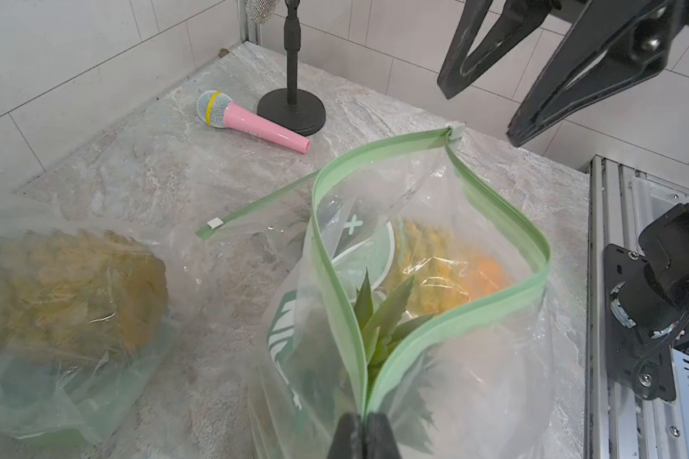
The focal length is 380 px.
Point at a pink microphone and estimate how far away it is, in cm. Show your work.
Position in the image: (218, 109)
Endpoints: (198, 100), (304, 152)
Size in pixels = √((304 − 198)² + (152 − 100)²) = 118 px
True size ≈ 16.8 cm
Distance = focal length × true size ÷ size in pixels = 380 × 16.8 ÷ 118 = 54.1 cm
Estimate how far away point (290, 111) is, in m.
0.622
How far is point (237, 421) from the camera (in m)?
0.346
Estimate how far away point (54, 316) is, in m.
0.283
